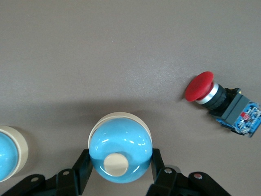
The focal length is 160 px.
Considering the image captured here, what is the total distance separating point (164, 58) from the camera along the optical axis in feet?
0.60

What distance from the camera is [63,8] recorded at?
0.598ft

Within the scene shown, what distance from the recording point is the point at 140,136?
0.13 metres

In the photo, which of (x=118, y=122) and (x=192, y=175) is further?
(x=118, y=122)

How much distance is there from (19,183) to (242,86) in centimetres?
23.0

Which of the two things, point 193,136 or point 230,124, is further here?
point 193,136

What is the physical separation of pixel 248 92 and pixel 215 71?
46 millimetres

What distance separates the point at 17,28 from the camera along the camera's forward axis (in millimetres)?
183

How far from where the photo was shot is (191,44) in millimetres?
183

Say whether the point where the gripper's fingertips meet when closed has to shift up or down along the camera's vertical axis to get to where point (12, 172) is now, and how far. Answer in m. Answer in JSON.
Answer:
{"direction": "down", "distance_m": 0.023}

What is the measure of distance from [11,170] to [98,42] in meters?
0.17

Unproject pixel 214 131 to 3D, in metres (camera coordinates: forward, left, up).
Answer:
(0.186, -0.099, -0.039)

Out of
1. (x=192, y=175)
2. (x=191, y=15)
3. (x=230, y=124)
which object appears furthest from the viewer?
(x=191, y=15)

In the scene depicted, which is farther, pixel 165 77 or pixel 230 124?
pixel 165 77

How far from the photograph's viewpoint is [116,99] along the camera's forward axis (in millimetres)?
186

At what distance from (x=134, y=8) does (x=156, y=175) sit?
6.90 inches

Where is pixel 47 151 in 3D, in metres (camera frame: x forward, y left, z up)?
(0.188, 0.101, -0.064)

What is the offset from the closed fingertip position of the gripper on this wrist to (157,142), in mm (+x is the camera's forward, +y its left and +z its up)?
(23, -41, 8)

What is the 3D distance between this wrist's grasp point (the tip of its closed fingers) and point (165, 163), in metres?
0.06

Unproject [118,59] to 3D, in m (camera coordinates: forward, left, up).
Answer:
(0.184, 0.015, 0.046)

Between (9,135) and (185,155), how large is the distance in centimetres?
20.5

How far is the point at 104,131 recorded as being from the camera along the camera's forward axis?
12.8 centimetres

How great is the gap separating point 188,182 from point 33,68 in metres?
0.20

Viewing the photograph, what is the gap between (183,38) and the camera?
18.3 cm

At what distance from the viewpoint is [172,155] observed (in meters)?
0.19

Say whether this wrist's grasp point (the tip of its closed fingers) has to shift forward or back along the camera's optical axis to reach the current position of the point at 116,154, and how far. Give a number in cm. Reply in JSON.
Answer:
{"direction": "back", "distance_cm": 4.6}

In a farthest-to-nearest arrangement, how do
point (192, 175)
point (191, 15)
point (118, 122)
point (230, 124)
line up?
point (191, 15) > point (230, 124) > point (118, 122) > point (192, 175)
